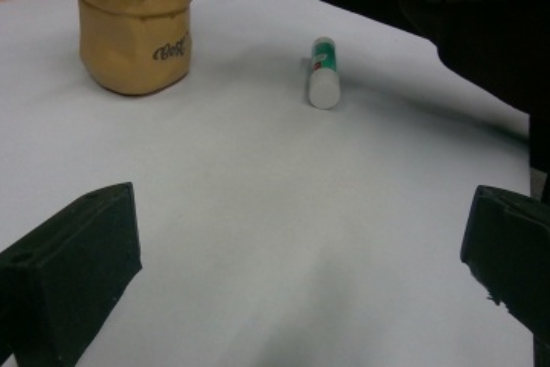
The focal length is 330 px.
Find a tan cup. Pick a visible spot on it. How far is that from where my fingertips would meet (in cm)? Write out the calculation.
Where the fingertips would meet: pixel (297, 205), depth ≈ 11.4 cm
Tan cup: pixel (135, 31), depth ≈ 22.0 cm
Forward = object depth − fingertip depth = 22.0 − 11.4 = 10.6 cm
Right of the fingertips ≈ -9.9 cm
Down from the fingertips ≈ -10.9 cm
Total distance = √(forward² + right² + down²) = √(10.6² + (-9.9)² + (-10.9)²) = 18.1 cm
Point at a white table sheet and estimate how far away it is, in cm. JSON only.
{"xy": [303, 202], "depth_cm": 20.9}
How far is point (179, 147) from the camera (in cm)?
22.4
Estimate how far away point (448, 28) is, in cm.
25.0
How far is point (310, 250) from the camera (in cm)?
18.5
